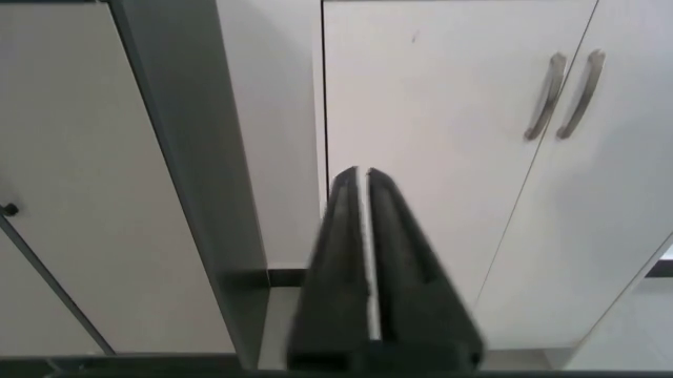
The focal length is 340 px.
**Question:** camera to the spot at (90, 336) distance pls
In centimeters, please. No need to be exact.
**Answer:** 48 cm

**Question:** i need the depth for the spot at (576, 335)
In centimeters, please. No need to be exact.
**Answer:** 51 cm

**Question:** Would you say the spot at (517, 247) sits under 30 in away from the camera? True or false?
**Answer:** true

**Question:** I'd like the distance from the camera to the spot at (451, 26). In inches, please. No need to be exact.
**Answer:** 11 in

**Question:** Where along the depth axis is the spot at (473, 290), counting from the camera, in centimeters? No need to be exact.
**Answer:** 42 cm

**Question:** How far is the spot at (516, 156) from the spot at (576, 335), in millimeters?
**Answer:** 396 mm

